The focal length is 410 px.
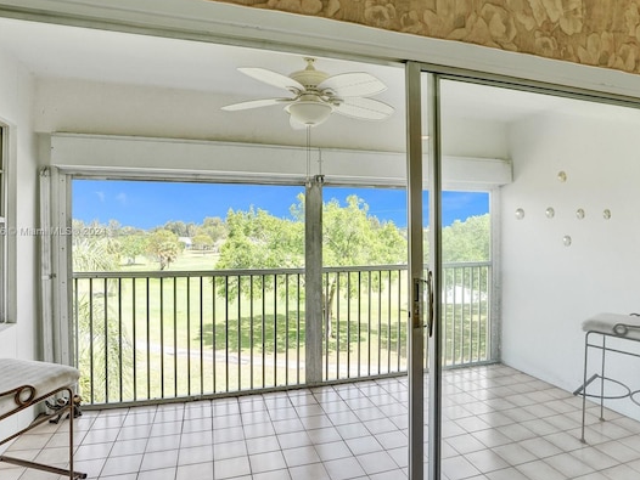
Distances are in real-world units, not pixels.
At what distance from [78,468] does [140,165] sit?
1829mm

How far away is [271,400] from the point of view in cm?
309

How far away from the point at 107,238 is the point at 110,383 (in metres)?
1.05

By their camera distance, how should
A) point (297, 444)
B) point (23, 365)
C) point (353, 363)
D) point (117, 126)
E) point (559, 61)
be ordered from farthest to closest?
point (353, 363) → point (117, 126) → point (297, 444) → point (23, 365) → point (559, 61)

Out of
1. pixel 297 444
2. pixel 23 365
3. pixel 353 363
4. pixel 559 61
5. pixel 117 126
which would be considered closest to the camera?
pixel 559 61

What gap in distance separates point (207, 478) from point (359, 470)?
0.77 meters

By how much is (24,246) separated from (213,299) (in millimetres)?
1273

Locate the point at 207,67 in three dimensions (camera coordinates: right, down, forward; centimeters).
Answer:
(-70, -108, 259)

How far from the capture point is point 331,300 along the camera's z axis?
3626mm

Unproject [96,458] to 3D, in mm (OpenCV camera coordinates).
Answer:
(-1206, 1185, 2318)

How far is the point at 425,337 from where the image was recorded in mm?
1452

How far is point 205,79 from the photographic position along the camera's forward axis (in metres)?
2.80

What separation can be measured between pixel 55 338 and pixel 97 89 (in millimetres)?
1705

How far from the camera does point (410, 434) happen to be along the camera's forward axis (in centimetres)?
144

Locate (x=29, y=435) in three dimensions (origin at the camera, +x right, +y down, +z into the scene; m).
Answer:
(-1.75, 1.18, 2.60)

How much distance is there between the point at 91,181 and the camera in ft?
9.72

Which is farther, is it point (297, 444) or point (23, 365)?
point (297, 444)

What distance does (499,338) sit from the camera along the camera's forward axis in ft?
5.76

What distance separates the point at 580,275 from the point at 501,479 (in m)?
0.97

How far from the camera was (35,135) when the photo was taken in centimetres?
275

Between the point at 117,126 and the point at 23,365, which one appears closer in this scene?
the point at 23,365

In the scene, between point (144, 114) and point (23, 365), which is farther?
point (144, 114)

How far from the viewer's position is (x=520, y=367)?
1814 millimetres
